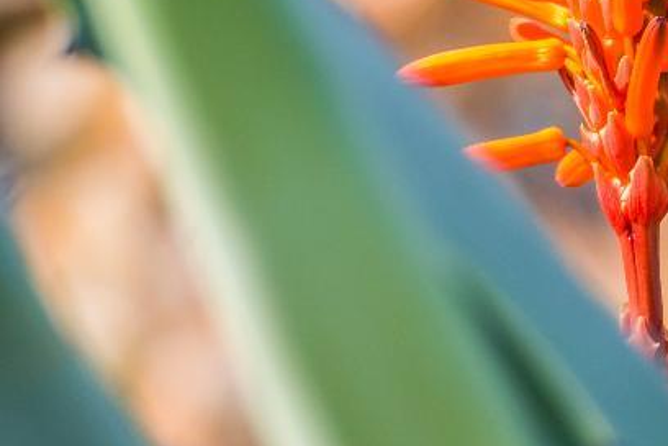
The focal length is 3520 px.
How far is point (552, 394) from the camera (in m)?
0.652
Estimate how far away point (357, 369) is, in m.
0.631
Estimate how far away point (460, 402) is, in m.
0.635
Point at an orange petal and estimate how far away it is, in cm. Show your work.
Pixel: (483, 63)
Opposite edges: (401, 76), (564, 51)
Size in pixels = √((564 − 401)² + (76 − 51)²) = 165 px
Real size ≈ 3.6 cm
Depth = focal length × real size / size in pixels = 3520 × 3.6 / 165 = 76.8 cm
